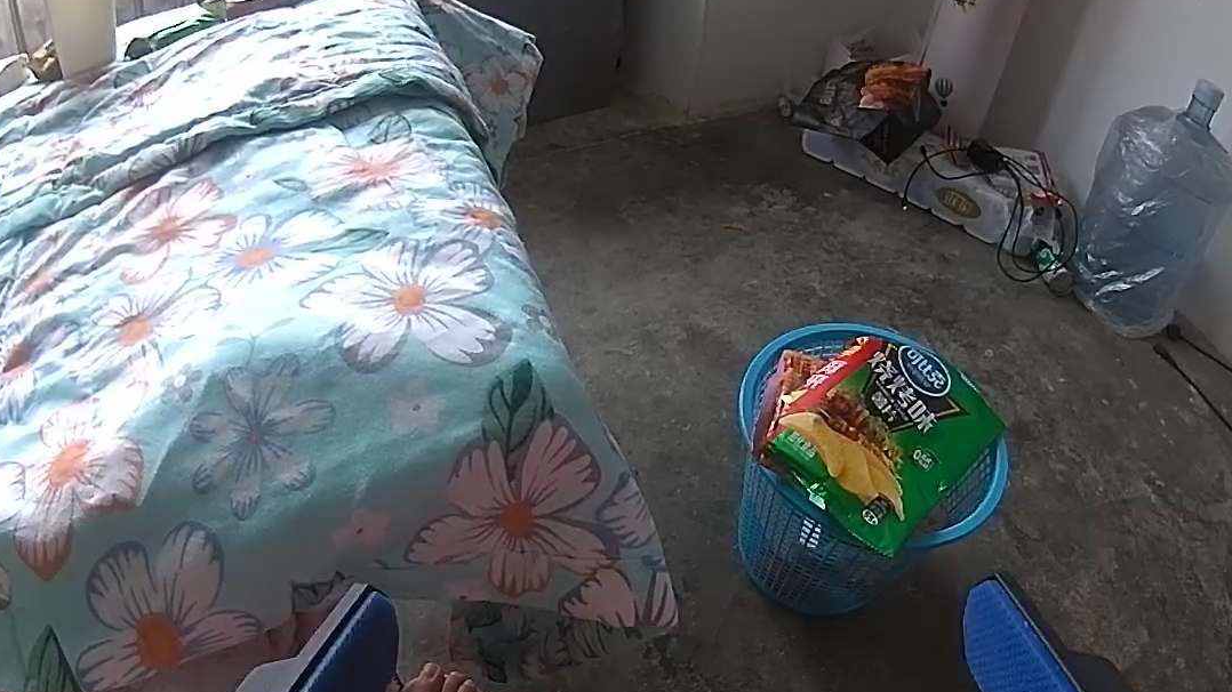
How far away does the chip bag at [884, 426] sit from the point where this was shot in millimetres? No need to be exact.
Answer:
561 mm or so.
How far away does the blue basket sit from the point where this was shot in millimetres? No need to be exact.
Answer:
617 mm or so.
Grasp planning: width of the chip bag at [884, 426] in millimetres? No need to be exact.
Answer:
150 mm, roughly.
